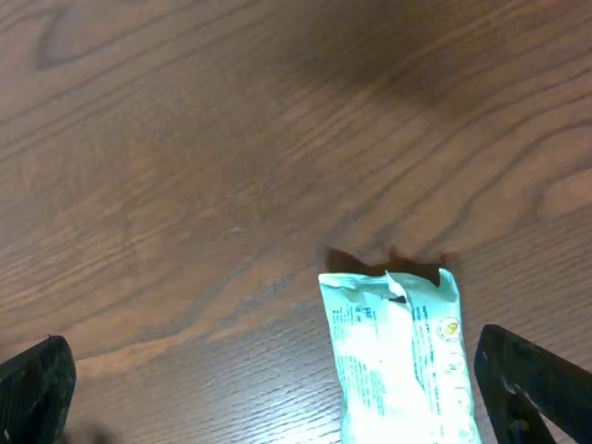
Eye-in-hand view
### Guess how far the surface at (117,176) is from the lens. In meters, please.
0.289

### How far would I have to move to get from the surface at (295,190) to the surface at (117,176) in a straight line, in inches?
5.3

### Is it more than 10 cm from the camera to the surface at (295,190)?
Yes.

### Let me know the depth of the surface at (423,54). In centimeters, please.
24.9

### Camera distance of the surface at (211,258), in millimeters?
273

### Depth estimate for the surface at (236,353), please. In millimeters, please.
268

